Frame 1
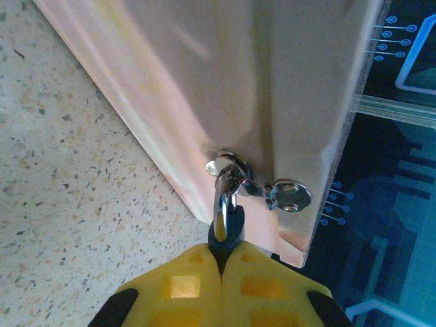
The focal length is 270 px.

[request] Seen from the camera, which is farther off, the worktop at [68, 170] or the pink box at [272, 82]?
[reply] the worktop
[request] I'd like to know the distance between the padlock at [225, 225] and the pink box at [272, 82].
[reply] 50 millimeters
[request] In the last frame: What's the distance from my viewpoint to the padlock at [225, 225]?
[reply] 88 millimeters
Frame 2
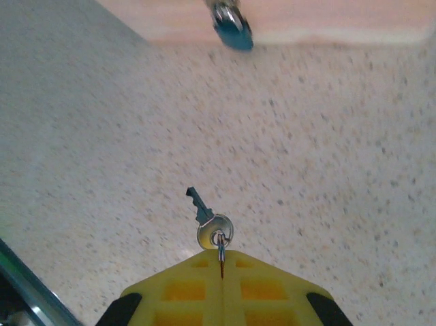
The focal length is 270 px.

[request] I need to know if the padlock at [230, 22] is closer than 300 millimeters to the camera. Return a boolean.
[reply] true
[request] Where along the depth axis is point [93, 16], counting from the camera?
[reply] 308 millimeters
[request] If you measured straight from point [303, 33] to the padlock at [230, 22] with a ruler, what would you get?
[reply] 51 millimeters
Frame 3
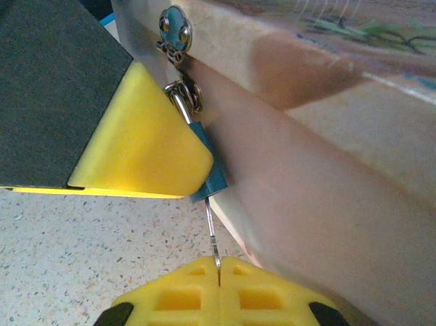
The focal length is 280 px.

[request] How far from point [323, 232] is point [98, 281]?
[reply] 175 millimeters
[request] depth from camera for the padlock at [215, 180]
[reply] 101 millimeters
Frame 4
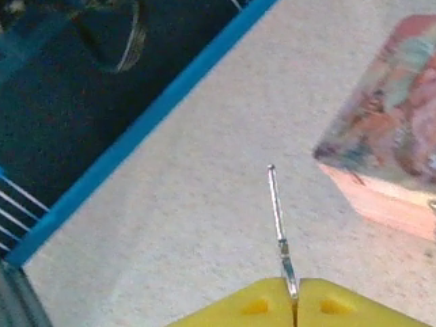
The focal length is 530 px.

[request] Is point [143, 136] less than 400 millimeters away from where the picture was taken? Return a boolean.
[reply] false
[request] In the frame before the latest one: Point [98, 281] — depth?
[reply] 188 millimeters
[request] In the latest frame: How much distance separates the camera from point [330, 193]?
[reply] 514 millimeters
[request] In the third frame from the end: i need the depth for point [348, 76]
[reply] 180 millimeters
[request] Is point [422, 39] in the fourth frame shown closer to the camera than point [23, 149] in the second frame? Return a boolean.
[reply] false
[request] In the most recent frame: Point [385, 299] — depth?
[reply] 416 millimeters
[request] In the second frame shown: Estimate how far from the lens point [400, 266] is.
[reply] 155 millimeters
